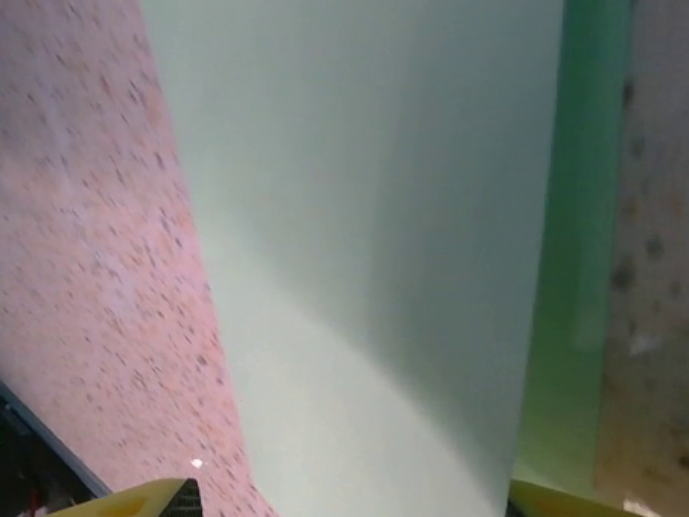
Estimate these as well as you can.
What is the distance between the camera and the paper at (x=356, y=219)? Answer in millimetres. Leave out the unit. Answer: 108
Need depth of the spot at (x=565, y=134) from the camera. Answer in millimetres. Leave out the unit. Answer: 75
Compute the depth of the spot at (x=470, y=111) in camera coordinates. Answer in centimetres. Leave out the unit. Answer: 8.4
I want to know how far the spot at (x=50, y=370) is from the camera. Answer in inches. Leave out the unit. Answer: 11.7
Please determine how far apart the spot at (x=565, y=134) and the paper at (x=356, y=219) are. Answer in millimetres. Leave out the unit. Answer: 42
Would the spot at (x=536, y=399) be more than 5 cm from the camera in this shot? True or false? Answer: True.
